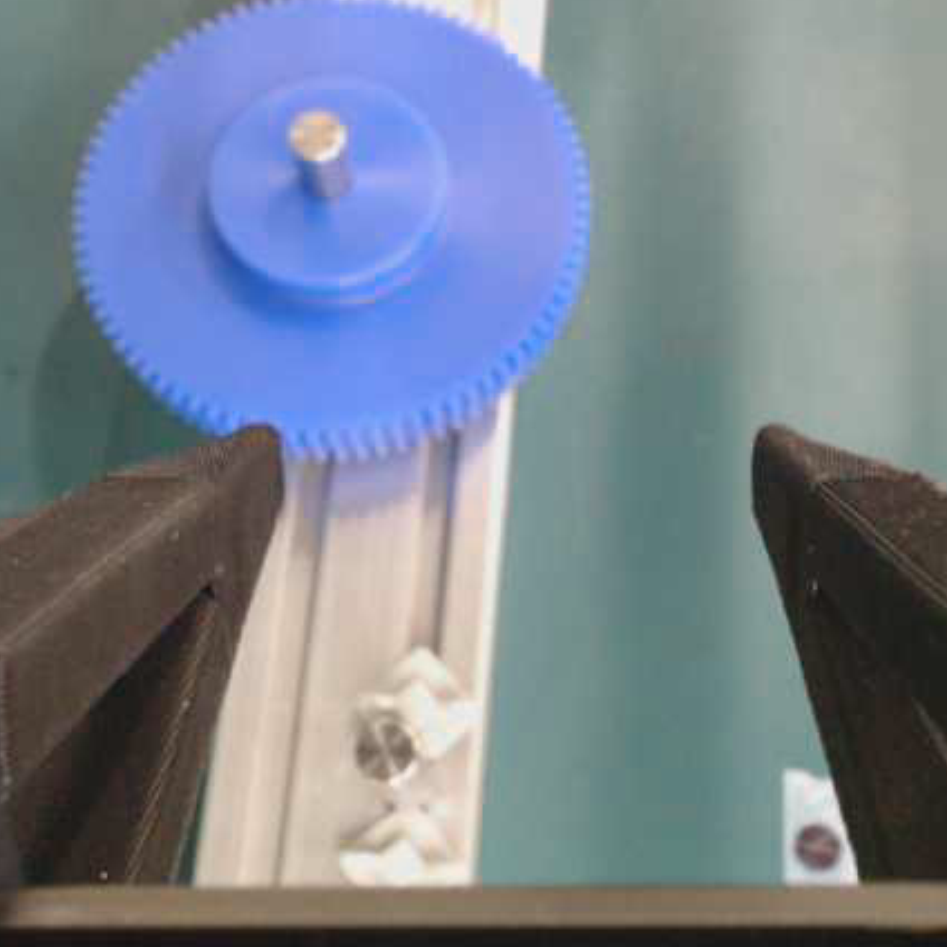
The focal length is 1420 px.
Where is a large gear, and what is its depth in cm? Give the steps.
Pixel: (362, 320)
Endpoints: (84, 163), (578, 286)
Size in the image = sqrt((578 - 84)**2 + (286 - 163)**2) = 509 px
Real size ~ 12.7 cm
Distance = focal length * real size / size in the image = 1420 * 12.7 / 509 = 35.4 cm
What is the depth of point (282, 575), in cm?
34.8
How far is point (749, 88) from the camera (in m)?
0.443
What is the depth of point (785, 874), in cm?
32.6
